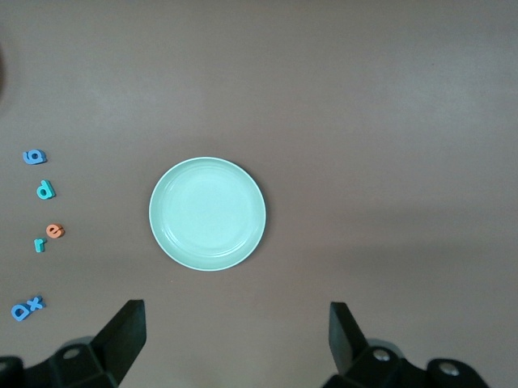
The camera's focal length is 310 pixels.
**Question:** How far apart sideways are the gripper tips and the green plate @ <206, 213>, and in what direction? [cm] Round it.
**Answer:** About 8 centimeters to the left.

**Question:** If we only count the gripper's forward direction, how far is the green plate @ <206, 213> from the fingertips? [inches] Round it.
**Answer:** Looks like 15 inches.

